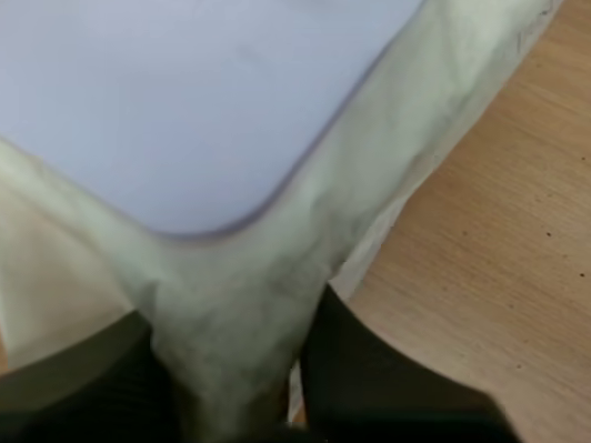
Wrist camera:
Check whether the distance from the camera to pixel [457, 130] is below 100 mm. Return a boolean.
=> False
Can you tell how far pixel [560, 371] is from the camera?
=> 135 mm.
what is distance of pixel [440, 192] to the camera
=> 152 mm.
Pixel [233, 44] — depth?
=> 142 mm.
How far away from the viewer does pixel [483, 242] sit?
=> 147 mm.
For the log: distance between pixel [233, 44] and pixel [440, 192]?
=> 87 mm.
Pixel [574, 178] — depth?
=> 155 mm.
